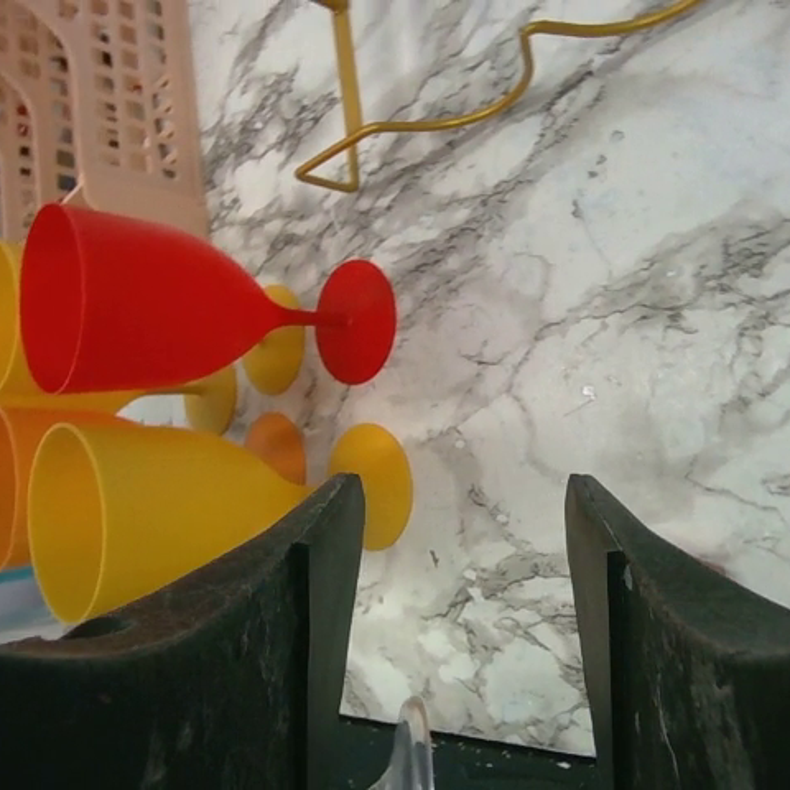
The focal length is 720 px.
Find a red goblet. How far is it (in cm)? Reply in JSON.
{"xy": [142, 308], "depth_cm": 30.0}
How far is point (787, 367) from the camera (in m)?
0.27
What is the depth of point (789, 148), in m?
0.27
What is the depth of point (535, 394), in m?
0.34
